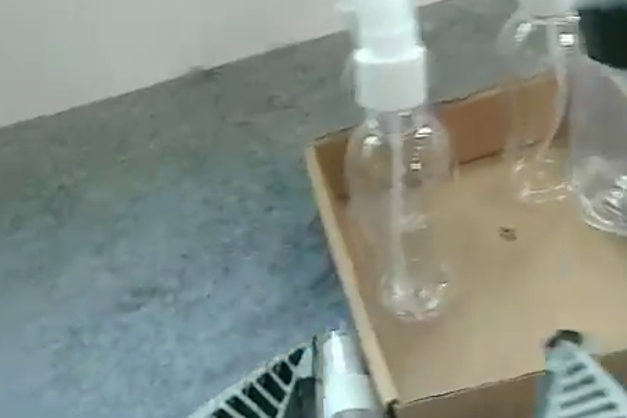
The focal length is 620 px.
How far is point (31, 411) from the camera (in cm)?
29.3
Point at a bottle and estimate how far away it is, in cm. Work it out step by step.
Location: (400, 161)
Edge pixels: (348, 143), (448, 143)
Span in pixels = 448 − 348 = 100 px
Physical span ≈ 3.6 cm
Distance = focal length × physical span / span in pixels = 620 × 3.6 / 100 = 22.3 cm
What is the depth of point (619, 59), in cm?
14.4
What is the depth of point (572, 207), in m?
0.306
